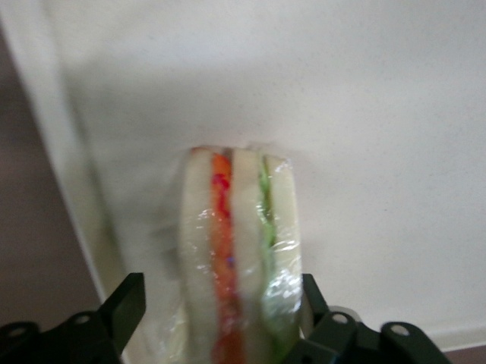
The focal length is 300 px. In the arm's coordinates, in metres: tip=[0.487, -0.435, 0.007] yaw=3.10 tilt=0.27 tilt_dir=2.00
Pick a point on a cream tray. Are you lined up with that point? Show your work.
Cream tray: at (365, 114)
Spot straight below the gripper: (222, 271)
Gap right in the image ≈ 0.074 m
Gap up in the image ≈ 0.087 m
Image right, in the arm's axes = (cos(yaw), sin(yaw)) = (cos(3.10), sin(3.10)) = (-0.999, 0.042)
Image up, in the arm's axes = (-sin(yaw), cos(yaw)) = (-0.042, -0.999)
Move = gap right × image right + gap up × image up = 0.074 × (-0.999, 0.042) + 0.087 × (-0.042, -0.999) = (-0.078, -0.084) m
New position = tip + move = (0.487, -0.435) + (-0.078, -0.084) = (0.409, -0.519) m
Length of the move = √((-0.078)² + (-0.084)²) = 0.115 m
Lined up (within 0.02 m)? 0.115 ≥ 0.02, so no
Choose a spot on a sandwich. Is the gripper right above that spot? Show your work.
Sandwich: at (238, 251)
Spot straight below the gripper: (222, 271)
Gap right in the image ≈ 0.006 m
Gap up in the image ≈ 0.042 m
Image right, in the arm's axes = (cos(yaw), sin(yaw)) = (cos(3.10), sin(3.10)) = (-0.999, 0.042)
Image up, in the arm's axes = (-sin(yaw), cos(yaw)) = (-0.042, -0.999)
Move = gap right × image right + gap up × image up = 0.006 × (-0.999, 0.042) + 0.042 × (-0.042, -0.999) = (-0.008, -0.042) m
New position = tip + move = (0.487, -0.435) + (-0.008, -0.042) = (0.479, -0.477) m
Length of the move = √((-0.008)² + (-0.042)²) = 0.043 m
Lined up (within 0.02 m)? 0.043 ≥ 0.02, so no
